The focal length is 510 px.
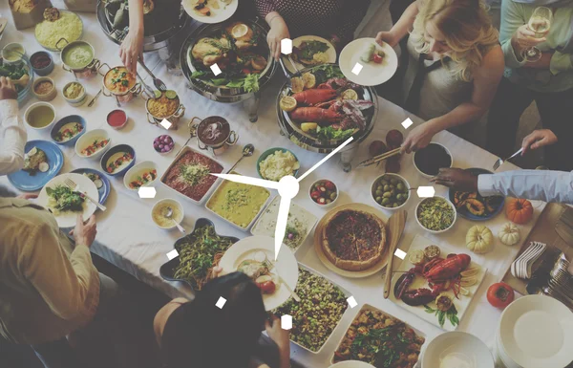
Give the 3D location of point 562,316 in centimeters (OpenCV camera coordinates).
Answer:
(122, 58, 224)

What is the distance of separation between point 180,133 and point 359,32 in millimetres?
1722

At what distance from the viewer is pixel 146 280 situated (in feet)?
9.12

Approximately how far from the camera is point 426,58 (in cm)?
303

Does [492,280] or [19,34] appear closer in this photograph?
[492,280]

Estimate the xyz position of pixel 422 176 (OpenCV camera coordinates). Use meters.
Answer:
(0.77, -0.04, 2.87)

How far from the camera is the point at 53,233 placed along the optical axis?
2.06 metres

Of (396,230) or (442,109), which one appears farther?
(442,109)

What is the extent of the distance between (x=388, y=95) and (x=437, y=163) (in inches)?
48.1

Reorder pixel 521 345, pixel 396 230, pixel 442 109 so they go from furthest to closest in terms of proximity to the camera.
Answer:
pixel 442 109 → pixel 396 230 → pixel 521 345

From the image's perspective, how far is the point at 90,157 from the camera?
2965mm

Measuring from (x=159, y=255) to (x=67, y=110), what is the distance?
118cm

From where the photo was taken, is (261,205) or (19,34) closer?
(261,205)

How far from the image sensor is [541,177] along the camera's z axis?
2467 mm

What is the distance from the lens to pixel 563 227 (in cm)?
259

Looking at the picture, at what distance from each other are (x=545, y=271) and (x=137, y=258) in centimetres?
208

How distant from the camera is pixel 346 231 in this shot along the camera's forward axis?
106 inches

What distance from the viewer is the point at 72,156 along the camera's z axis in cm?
304

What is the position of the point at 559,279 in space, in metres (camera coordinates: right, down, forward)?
(1.28, 0.45, 2.39)

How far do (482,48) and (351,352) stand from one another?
1648 millimetres

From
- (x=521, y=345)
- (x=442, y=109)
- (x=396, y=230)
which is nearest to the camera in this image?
(x=521, y=345)

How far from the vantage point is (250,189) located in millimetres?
2850

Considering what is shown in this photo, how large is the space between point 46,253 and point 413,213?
71.7 inches
